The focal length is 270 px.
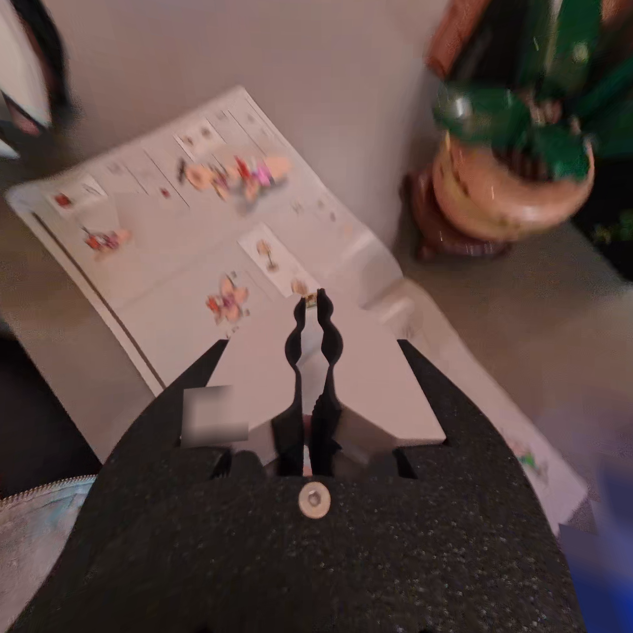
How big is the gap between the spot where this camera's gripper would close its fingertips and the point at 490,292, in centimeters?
14.5

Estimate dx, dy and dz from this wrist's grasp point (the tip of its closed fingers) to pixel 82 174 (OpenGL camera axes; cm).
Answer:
(-15.9, 8.7, -3.9)

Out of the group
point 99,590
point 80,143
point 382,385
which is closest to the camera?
point 99,590

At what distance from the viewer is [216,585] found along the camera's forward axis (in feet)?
0.130

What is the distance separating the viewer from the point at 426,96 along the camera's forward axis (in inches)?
8.96

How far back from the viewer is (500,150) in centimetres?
13.5

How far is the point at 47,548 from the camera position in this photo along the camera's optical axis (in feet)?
0.561

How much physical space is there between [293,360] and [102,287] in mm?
151

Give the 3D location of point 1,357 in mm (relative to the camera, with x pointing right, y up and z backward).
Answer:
(-263, -35, -222)

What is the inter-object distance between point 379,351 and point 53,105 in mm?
281

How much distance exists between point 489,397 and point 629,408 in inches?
4.35

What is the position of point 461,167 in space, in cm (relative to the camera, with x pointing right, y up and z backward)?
(7.5, 7.7, -13.8)

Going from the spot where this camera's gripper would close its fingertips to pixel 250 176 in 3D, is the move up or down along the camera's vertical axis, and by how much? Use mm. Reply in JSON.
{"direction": "up", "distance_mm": 84}

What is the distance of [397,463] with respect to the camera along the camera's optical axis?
0.198 ft

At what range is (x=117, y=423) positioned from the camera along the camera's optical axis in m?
0.158

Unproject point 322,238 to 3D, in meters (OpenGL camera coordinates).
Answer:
(0.005, 0.057, -0.193)

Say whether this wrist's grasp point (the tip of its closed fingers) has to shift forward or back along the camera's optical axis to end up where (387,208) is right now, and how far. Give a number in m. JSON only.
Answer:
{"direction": "forward", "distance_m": 0.061}

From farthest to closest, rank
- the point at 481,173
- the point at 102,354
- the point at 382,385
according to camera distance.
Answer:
the point at 102,354
the point at 481,173
the point at 382,385

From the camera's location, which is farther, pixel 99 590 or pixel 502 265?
pixel 502 265

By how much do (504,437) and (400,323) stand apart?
105 mm

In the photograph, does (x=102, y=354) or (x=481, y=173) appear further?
(x=102, y=354)

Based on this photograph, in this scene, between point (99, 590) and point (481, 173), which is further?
point (481, 173)

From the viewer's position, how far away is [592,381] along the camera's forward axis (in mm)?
196

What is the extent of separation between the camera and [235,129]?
0.202 metres

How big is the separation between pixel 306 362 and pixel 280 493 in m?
0.125

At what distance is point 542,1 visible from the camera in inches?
4.51
